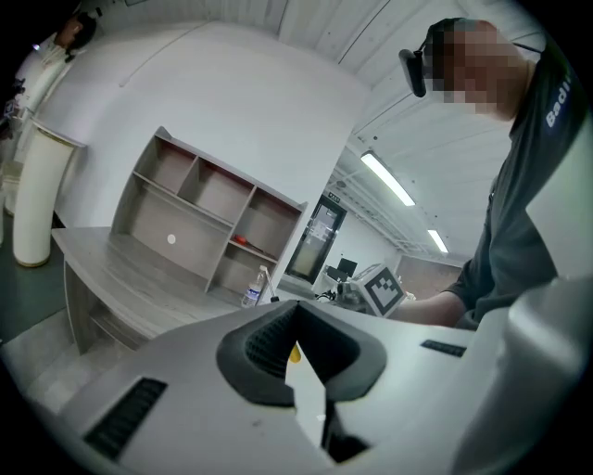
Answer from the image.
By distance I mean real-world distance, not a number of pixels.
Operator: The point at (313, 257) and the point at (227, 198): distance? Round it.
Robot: Approximately 3.38 meters.
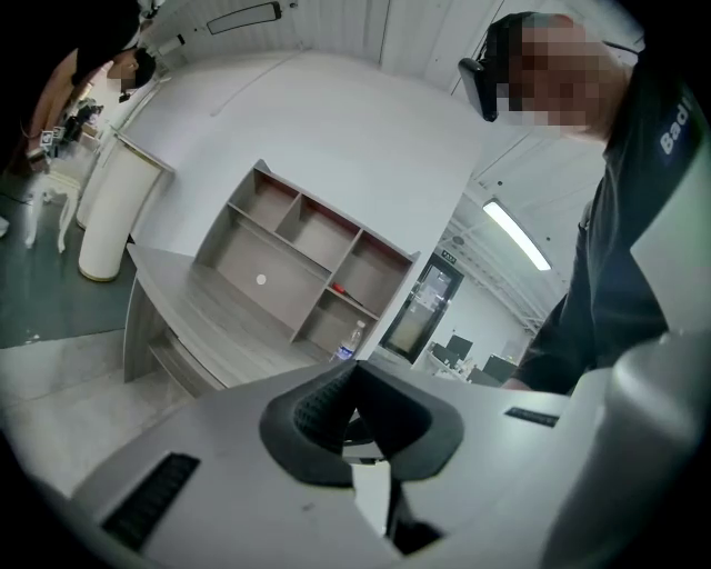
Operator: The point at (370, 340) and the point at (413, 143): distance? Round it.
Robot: Approximately 1.09 meters.
